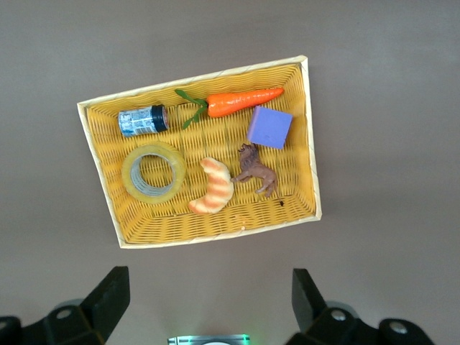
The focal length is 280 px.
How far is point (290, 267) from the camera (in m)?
0.57
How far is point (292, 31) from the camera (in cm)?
48.5
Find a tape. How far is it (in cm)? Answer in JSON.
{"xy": [146, 193], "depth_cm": 51.4}
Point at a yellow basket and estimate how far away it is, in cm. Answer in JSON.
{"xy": [144, 226], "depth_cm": 54.9}
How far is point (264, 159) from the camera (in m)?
0.53
